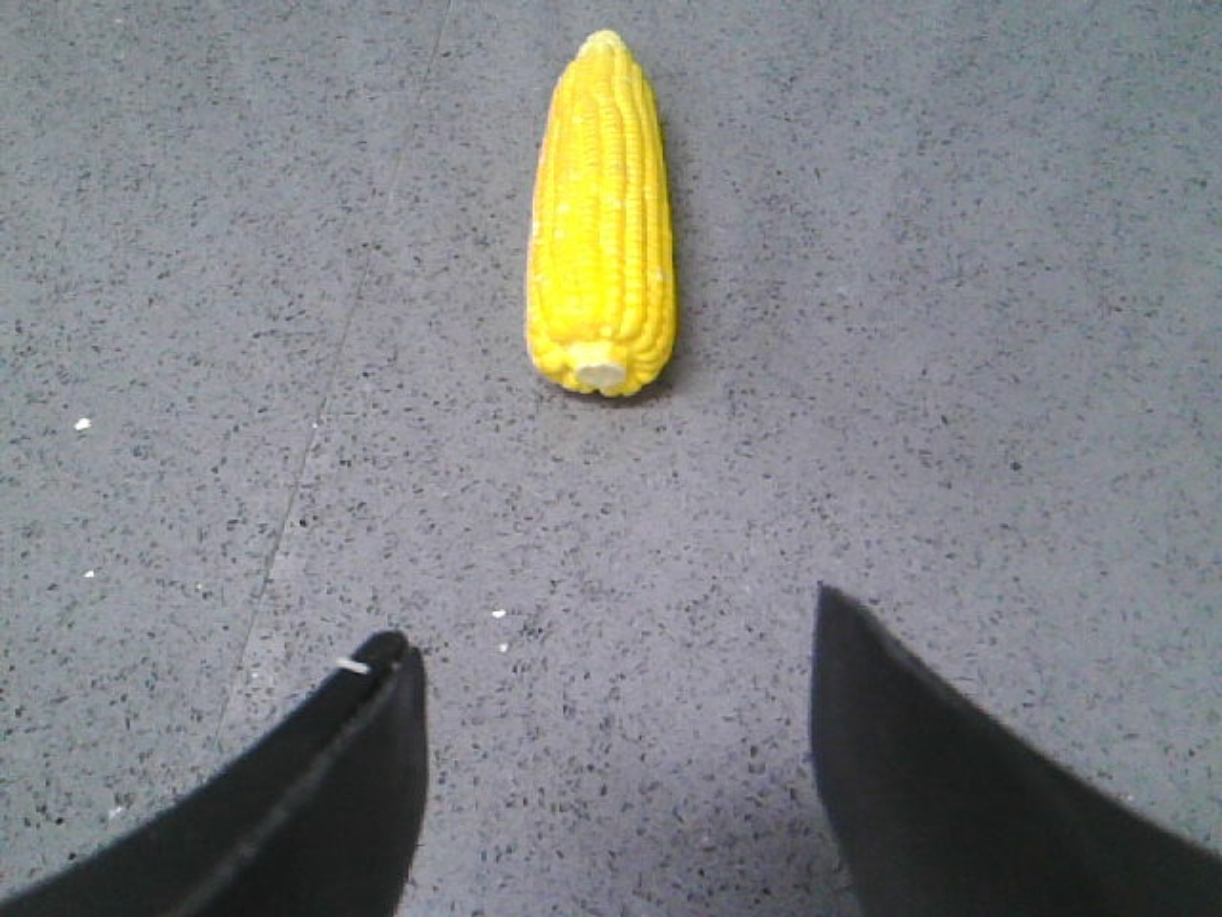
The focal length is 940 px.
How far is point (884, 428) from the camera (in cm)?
32.5
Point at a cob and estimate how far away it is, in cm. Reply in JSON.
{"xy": [600, 276], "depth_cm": 30.4}
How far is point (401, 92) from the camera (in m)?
0.43
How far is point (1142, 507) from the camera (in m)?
0.31
